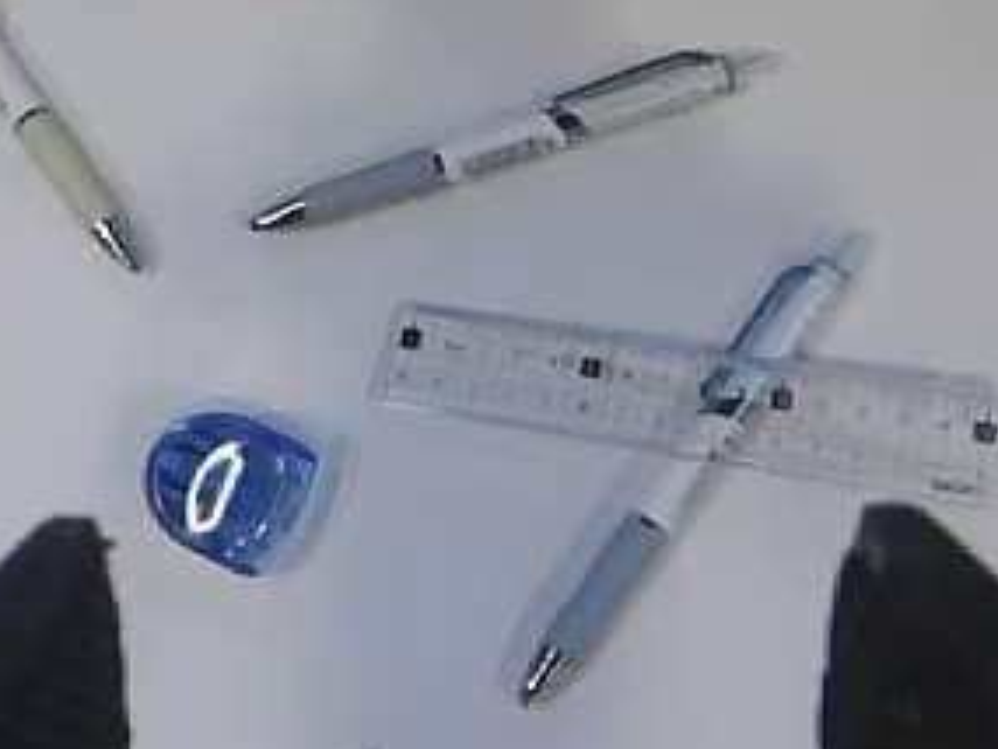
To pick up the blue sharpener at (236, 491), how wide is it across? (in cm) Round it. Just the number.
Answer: 5
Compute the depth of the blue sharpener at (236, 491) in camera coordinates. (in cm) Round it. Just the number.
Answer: 44
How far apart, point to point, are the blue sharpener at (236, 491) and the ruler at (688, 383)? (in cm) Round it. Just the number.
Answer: 12
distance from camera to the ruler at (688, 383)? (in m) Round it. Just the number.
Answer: 0.45
